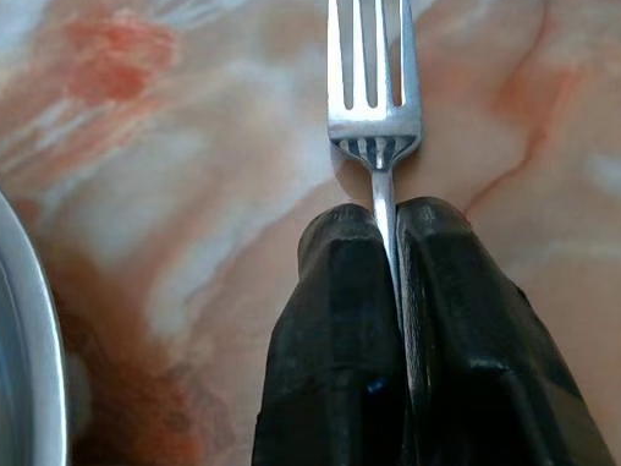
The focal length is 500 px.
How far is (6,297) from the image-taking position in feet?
0.283

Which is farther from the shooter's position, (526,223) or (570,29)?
(570,29)

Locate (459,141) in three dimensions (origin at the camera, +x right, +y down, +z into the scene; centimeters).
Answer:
(3.8, -2.3, 12.3)

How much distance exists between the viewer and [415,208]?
0.106 m

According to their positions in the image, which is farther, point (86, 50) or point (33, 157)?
point (86, 50)

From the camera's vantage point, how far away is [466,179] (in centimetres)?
11.8

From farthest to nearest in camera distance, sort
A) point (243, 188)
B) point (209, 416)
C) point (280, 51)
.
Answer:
point (280, 51) → point (243, 188) → point (209, 416)

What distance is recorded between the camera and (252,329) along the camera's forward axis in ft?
0.347

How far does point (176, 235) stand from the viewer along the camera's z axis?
119 mm

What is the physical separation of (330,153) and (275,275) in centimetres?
3.6

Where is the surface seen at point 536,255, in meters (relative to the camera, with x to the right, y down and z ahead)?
(0.050, 0.005, 0.107)

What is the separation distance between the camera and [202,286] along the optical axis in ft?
0.368

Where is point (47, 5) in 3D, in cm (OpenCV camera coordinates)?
(-9.6, -8.3, 17.4)

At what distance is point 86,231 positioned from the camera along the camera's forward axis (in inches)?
4.84

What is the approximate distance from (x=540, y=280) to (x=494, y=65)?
66mm

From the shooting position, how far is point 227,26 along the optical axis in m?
0.157

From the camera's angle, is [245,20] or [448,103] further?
[245,20]

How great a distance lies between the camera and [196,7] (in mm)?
163

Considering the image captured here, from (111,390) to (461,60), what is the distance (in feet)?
0.403

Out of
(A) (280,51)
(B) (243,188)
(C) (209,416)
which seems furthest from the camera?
(A) (280,51)

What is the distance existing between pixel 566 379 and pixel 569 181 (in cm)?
6.3

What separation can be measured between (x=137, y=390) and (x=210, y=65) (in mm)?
96

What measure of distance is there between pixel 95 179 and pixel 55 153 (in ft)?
0.058
